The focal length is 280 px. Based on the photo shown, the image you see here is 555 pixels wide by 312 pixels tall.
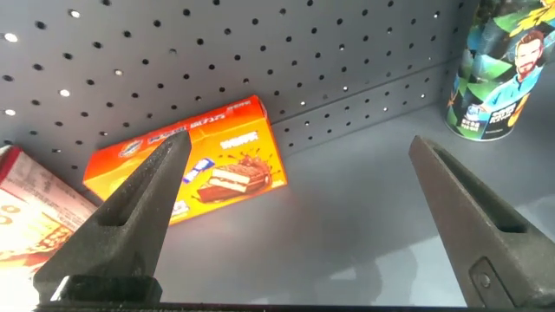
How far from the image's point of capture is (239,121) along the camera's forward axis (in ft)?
0.850

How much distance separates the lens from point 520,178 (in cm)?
28.1

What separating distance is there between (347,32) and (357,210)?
0.173m

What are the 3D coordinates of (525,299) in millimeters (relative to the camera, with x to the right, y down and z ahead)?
(56, 31, 63)

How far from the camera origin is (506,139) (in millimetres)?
317

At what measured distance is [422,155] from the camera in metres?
0.113

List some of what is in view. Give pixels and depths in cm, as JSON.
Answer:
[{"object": "back orange box", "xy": [199, 169], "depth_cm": 28.3}]

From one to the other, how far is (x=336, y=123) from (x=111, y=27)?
0.241 meters

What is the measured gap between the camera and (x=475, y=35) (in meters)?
0.236

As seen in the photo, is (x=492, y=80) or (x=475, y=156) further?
(x=475, y=156)

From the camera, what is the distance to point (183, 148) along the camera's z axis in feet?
0.378

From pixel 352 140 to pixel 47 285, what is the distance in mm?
327

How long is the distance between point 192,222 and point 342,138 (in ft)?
0.674

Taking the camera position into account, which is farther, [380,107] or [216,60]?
[380,107]

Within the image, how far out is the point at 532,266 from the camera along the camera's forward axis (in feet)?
0.212

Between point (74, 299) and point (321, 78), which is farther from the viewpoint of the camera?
point (321, 78)

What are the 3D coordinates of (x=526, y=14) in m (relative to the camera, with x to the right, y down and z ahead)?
(0.187, -0.109, 0.211)

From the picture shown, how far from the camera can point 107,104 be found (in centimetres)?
26.0
